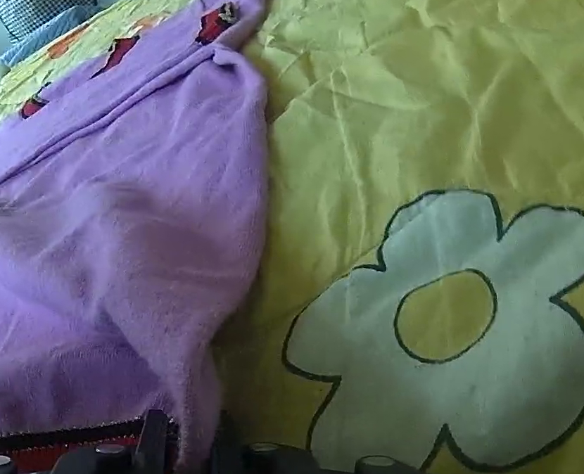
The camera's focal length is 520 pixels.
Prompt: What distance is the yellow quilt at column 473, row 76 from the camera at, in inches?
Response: 8.8 inches

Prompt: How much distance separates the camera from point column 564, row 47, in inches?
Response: 8.2 inches

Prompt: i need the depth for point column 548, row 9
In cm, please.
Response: 23.8 centimeters

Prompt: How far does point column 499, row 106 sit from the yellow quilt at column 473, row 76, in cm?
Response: 2.9 centimeters

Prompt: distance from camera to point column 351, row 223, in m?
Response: 0.193 meters

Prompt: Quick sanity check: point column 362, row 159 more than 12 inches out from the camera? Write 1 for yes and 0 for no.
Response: 0

